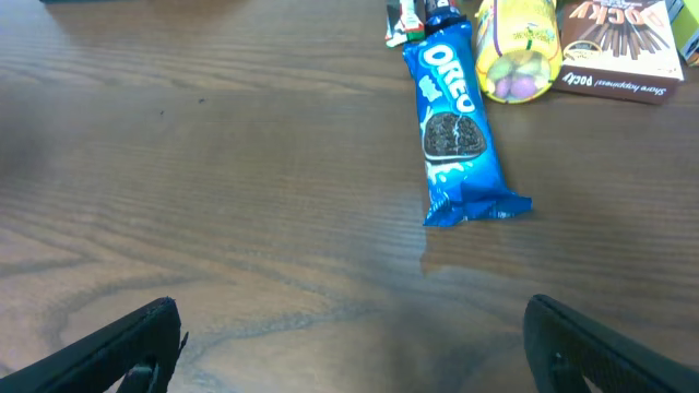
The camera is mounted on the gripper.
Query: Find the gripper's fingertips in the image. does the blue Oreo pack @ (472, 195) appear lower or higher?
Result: higher
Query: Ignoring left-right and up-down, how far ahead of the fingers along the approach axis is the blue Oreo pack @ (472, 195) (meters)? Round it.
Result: 0.11 meters
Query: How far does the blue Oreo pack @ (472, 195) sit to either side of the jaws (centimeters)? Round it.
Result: 7 centimeters to the right
